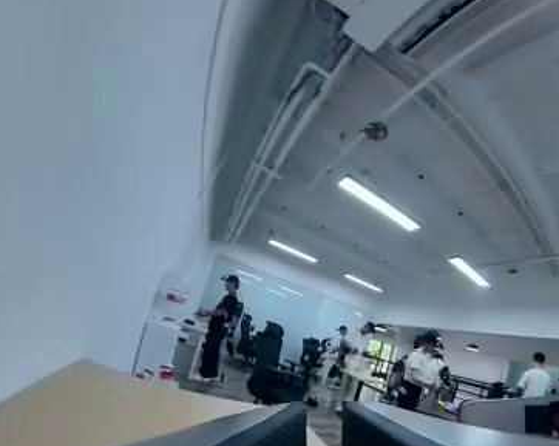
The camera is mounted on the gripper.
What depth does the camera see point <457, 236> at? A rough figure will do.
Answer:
Approx. 3.45 meters.
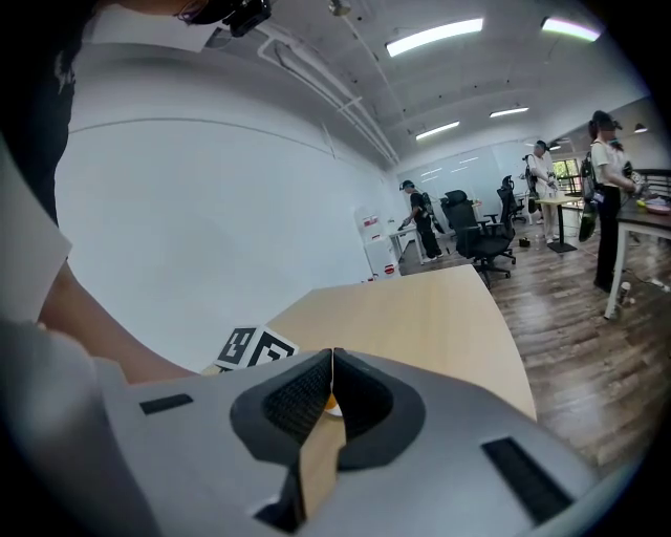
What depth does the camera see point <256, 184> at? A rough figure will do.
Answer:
Approx. 0.89 meters.
